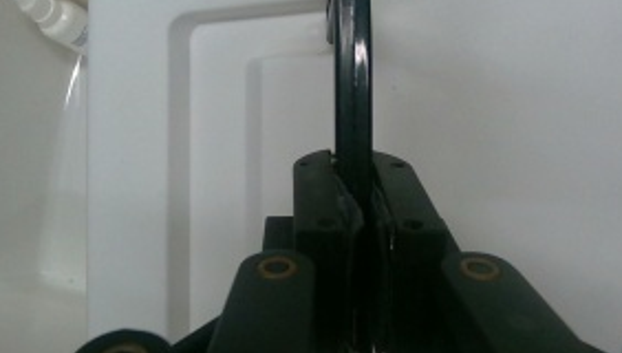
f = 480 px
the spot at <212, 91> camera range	6.2 inches
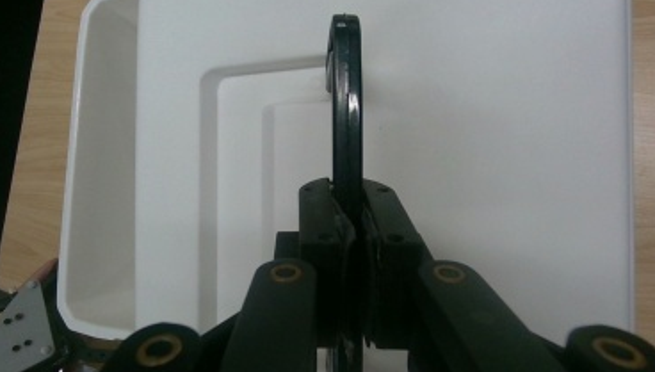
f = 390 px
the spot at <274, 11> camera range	6.1 inches
